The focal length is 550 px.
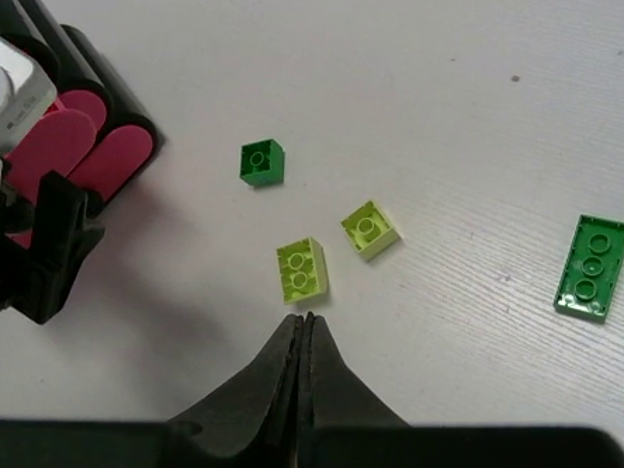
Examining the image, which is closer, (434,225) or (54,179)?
(54,179)

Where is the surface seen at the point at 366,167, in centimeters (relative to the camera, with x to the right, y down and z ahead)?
(4.5, -5.4, 45.6)

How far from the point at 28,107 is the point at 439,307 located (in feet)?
0.92

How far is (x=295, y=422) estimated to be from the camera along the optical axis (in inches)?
3.19

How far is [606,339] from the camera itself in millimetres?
336

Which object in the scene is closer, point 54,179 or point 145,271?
point 54,179

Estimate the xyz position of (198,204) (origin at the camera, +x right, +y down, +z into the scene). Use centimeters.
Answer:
(-10.6, -2.7, 52.5)

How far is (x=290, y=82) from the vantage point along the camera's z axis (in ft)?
1.72

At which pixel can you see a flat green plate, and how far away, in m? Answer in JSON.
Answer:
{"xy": [592, 269], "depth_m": 0.348}

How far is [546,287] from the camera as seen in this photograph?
0.36 meters

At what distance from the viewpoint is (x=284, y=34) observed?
547mm

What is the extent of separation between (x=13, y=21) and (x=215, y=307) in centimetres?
27.5

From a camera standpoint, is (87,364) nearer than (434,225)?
No

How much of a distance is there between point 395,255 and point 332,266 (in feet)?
0.17

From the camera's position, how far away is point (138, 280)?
1.728 feet

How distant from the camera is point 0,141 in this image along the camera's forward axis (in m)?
0.24

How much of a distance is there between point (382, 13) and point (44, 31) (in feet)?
1.02

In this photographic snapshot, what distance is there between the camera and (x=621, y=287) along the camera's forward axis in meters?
0.34
